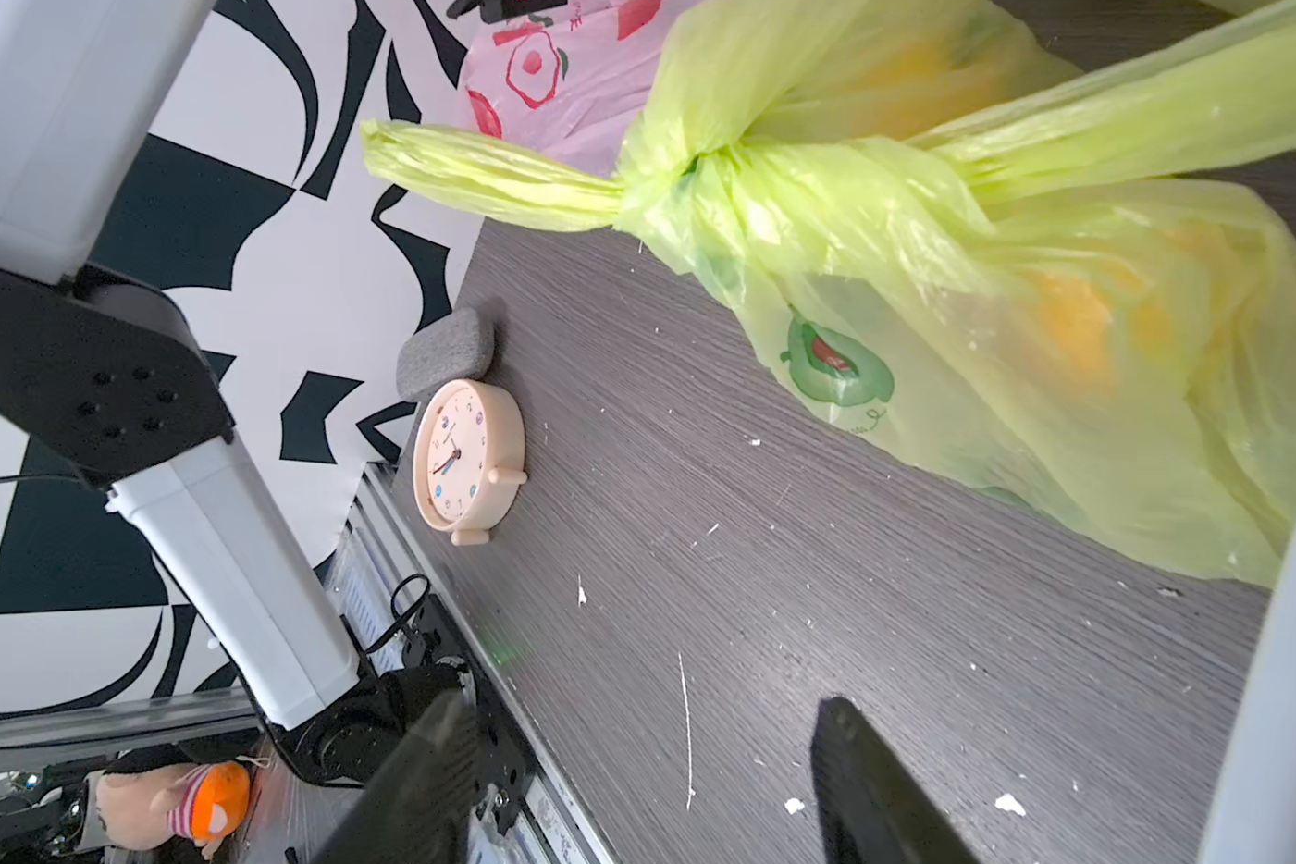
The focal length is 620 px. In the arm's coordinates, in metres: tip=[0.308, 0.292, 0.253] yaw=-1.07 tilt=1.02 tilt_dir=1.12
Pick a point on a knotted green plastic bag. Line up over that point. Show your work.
Knotted green plastic bag: at (1005, 308)
Where the gripper would land: (1051, 636)
Error right in the image ~ 0.036 m (measured parallel to the ground, though from here the point appears left of the landing spot)
Error up in the image ~ 0.081 m
Image right, in the arm's axes = (cos(yaw), sin(yaw)) = (cos(-1.07), sin(-1.07)) = (0.480, -0.877)
Image up, in the arm's axes = (-sin(yaw), cos(yaw)) = (0.877, 0.480)
Move = error right * image right + error up * image up = 0.036 * (0.480, -0.877) + 0.081 * (0.877, 0.480) = (0.088, 0.007) m
New position = tip + move = (0.308, 0.292) + (0.088, 0.007) = (0.396, 0.299) m
Distance to move = sqrt(0.088**2 + 0.007**2) = 0.088 m
Lined up before moving (within 0.02 m)? 0.088 >= 0.02, so no
